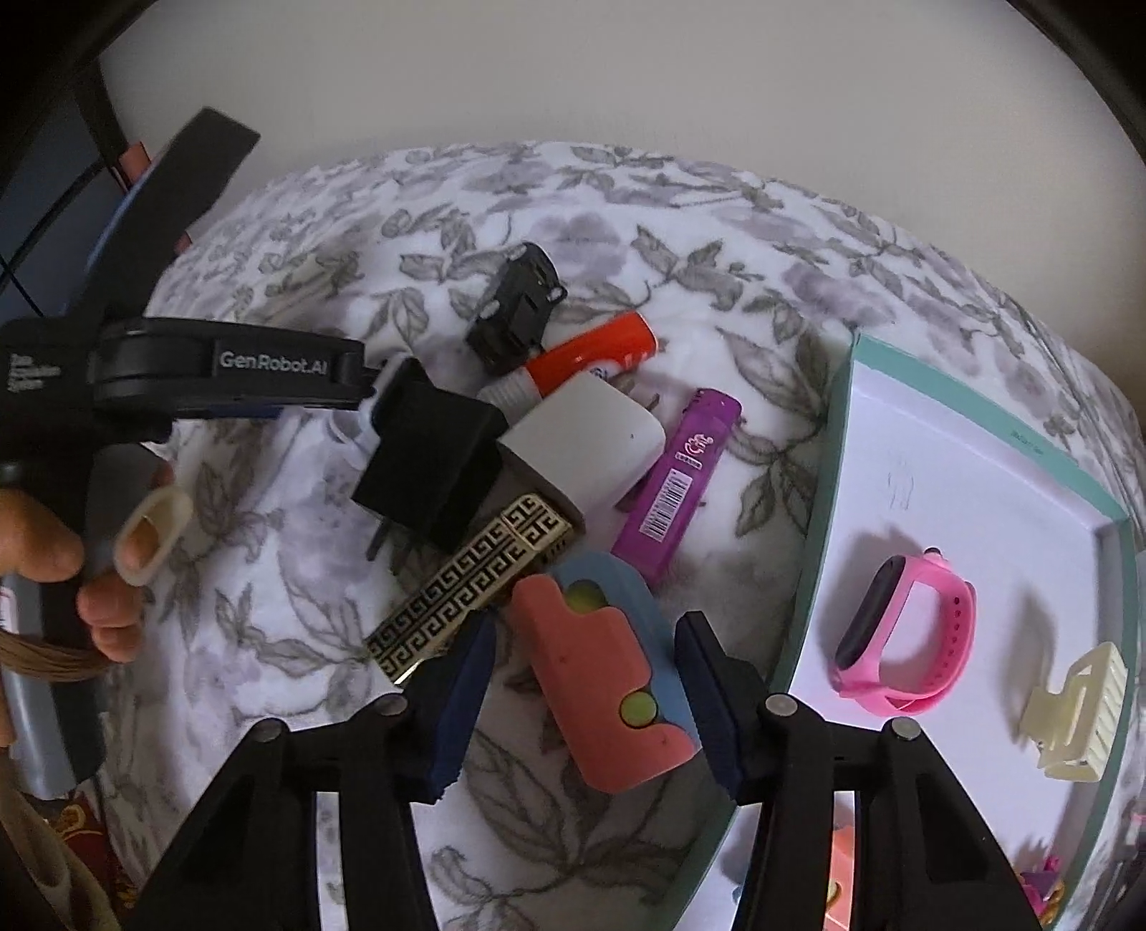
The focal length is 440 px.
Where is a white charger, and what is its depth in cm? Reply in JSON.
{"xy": [588, 452], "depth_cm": 13.9}
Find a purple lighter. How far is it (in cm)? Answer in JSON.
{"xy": [681, 480], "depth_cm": 14.9}
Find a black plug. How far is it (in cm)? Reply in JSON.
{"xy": [423, 459], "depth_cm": 14.1}
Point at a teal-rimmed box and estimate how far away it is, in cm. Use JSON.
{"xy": [824, 502], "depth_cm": 12.9}
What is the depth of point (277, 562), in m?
0.159
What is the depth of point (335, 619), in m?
0.148
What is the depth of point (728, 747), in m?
0.071
